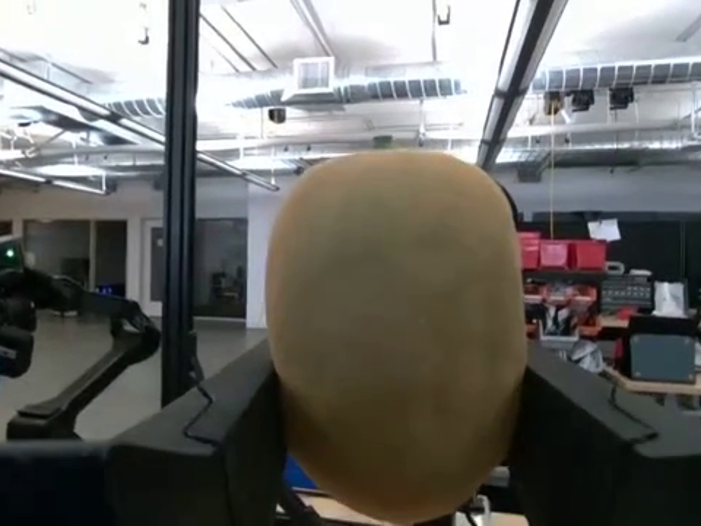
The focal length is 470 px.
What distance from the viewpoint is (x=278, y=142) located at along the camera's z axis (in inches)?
176.12

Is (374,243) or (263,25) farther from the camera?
(263,25)

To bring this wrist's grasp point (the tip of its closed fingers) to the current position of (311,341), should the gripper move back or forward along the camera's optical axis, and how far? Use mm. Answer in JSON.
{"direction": "back", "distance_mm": 28}

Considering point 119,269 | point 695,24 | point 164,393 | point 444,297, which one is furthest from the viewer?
point 119,269

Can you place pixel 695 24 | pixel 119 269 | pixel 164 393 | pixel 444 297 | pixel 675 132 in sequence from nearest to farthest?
pixel 444 297 → pixel 164 393 → pixel 695 24 → pixel 675 132 → pixel 119 269

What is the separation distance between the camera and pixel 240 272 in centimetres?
524.9

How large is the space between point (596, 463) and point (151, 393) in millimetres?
4263

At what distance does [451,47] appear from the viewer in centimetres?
328.6

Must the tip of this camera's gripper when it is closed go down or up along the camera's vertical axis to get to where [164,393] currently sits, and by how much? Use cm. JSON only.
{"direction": "down", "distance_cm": 16.4}

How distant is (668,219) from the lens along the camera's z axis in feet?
13.67

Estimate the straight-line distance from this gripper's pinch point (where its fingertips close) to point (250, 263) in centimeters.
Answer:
528.0

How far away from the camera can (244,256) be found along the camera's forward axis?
5.27 m

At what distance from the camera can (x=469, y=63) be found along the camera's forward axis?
10.871ft

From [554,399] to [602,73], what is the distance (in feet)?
12.48

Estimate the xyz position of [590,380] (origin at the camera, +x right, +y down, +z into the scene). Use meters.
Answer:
(0.039, 0.019, 0.076)

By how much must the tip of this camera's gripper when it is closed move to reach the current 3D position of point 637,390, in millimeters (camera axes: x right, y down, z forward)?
(1129, 488, 1771)

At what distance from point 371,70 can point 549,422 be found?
3.59m

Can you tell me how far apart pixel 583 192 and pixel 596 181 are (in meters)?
0.16

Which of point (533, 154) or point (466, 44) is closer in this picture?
point (466, 44)

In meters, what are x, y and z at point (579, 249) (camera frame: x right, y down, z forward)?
(0.974, -0.059, 2.029)

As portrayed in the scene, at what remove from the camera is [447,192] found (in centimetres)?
8.2

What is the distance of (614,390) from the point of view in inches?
2.85

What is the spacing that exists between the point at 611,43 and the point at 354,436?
3949 millimetres

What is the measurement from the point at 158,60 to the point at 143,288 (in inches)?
99.30

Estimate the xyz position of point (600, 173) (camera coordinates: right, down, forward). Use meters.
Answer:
(2.387, -0.858, 4.539)

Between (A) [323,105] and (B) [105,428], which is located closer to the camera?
(B) [105,428]

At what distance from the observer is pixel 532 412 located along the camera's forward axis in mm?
80
